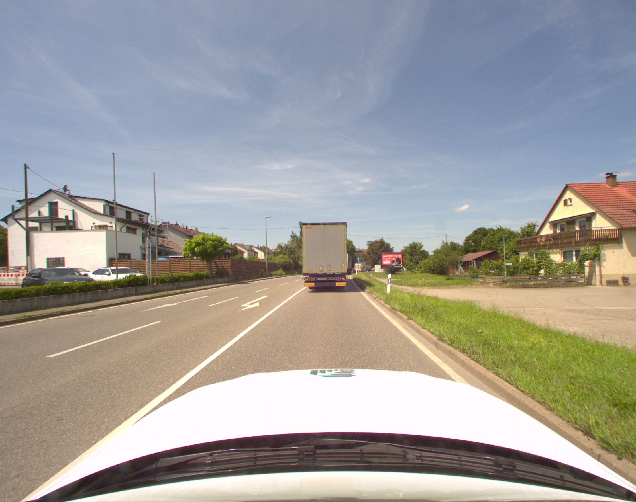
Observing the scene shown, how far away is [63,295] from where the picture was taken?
10977mm

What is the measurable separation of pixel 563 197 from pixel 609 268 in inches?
344

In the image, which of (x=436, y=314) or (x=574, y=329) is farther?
(x=574, y=329)

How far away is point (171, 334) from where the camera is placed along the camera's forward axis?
20.7 ft

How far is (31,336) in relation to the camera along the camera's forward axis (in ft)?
21.4

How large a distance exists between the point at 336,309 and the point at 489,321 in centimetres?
474

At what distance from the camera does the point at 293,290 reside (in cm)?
1758

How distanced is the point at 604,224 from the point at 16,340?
34898 mm

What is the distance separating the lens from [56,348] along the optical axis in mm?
5411

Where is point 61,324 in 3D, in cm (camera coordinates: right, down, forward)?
(-709, 203, 787)

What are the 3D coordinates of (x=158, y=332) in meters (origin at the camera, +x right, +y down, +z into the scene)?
(-3.76, 1.91, 6.61)

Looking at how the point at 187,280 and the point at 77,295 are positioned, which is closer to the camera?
the point at 77,295

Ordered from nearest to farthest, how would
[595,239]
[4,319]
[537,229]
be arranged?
[4,319]
[595,239]
[537,229]

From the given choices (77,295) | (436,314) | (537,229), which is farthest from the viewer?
(537,229)

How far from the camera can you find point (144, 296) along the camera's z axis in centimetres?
1418

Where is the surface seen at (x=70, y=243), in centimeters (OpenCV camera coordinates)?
(-2266, -60, 2643)

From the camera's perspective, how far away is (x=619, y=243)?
68.8ft

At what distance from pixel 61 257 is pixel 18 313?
2196cm

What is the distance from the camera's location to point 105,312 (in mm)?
9901

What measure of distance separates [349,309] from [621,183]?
32.7 metres

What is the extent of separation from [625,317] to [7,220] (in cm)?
5023

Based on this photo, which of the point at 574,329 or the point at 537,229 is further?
the point at 537,229

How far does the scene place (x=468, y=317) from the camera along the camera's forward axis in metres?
6.51
